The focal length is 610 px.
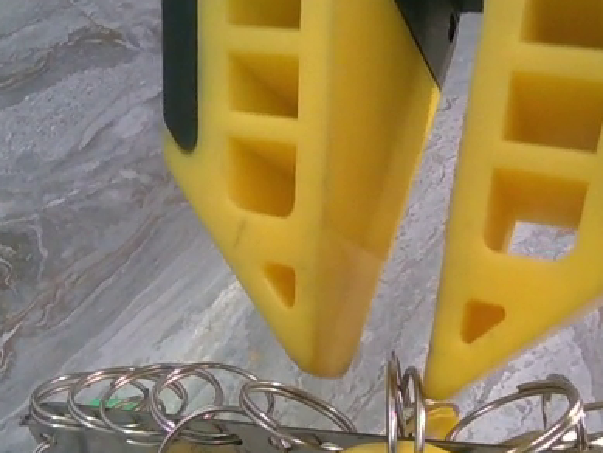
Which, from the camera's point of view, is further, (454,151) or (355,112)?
(454,151)

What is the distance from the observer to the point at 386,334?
206 mm

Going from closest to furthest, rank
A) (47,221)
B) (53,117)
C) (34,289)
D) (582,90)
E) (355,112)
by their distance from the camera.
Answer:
(582,90) → (355,112) → (34,289) → (47,221) → (53,117)

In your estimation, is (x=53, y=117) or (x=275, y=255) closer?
(x=275, y=255)

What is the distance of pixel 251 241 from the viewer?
0.279 feet

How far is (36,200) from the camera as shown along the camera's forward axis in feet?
0.90

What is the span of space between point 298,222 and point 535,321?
3.3 centimetres

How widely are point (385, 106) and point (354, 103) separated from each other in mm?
13

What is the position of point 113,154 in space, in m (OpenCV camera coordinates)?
(-0.084, -0.032, 0.289)

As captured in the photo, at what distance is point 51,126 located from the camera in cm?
30.9

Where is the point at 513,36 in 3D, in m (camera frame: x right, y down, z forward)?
(0.023, -0.021, 0.065)

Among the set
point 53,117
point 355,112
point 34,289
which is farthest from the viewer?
point 53,117

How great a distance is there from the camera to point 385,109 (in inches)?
3.80

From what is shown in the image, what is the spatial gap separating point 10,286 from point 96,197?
50 mm

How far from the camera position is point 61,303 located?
9.26 inches

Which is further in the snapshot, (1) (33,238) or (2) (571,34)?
(1) (33,238)

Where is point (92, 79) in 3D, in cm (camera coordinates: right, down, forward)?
(-10.7, -7.5, 33.2)

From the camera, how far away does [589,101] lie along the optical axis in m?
0.07

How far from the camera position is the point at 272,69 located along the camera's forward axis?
0.08m

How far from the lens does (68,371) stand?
0.705 feet

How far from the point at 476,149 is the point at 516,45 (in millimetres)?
12
